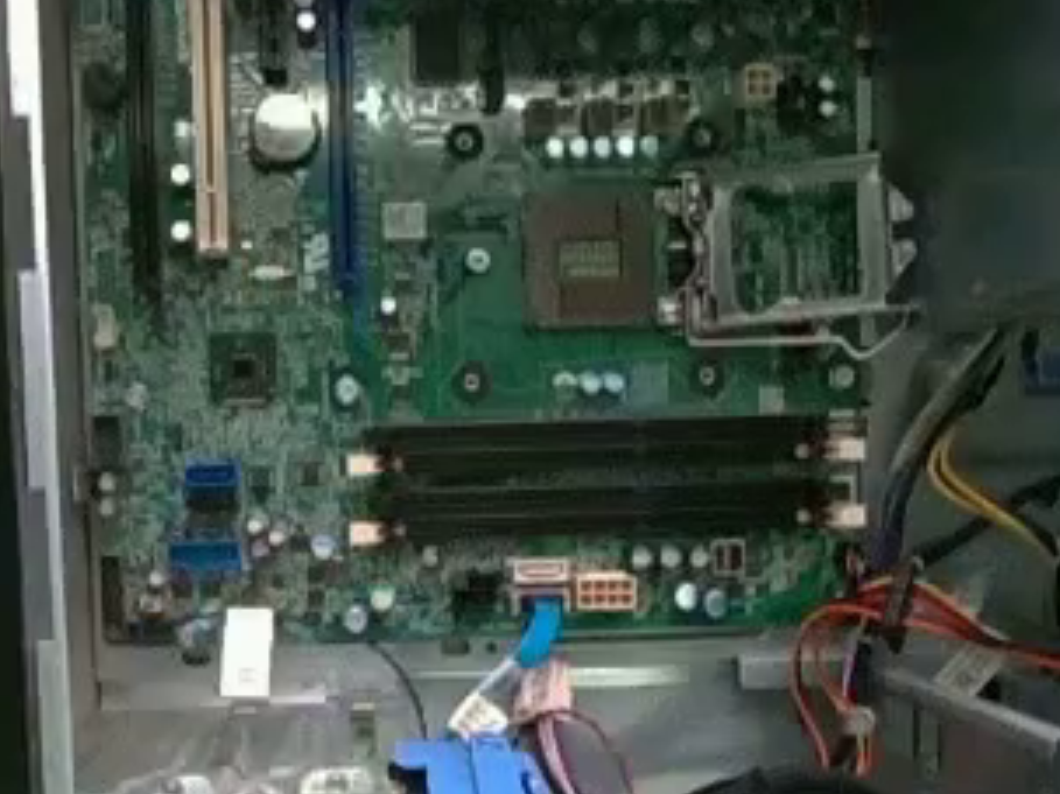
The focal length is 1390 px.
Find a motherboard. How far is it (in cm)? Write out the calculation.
Pixel: (484, 222)
Endpoints: (78, 251), (886, 237)
Size in pixels = sqrt((886 - 78)^2 + (251 - 237)^2) = 808 px
Physical size: about 24.7 cm
Depth = focal length * physical size / size in pixels = 1390 * 24.7 / 808 = 42.5 cm
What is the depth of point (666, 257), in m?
0.437
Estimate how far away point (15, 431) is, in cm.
28.1
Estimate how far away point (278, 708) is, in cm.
43.1
